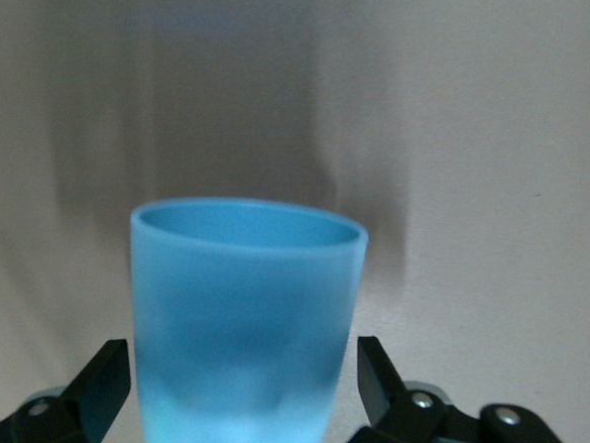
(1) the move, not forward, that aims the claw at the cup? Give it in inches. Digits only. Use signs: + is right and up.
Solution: [+0.2, +1.5]
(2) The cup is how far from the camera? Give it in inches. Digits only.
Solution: 4.3
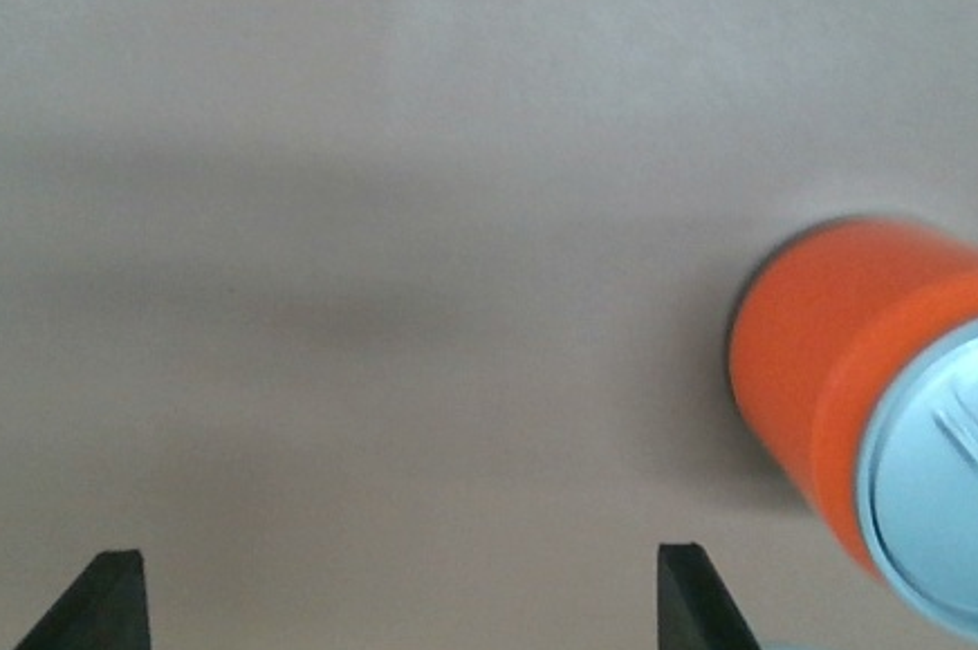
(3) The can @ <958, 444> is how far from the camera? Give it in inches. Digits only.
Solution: 15.5
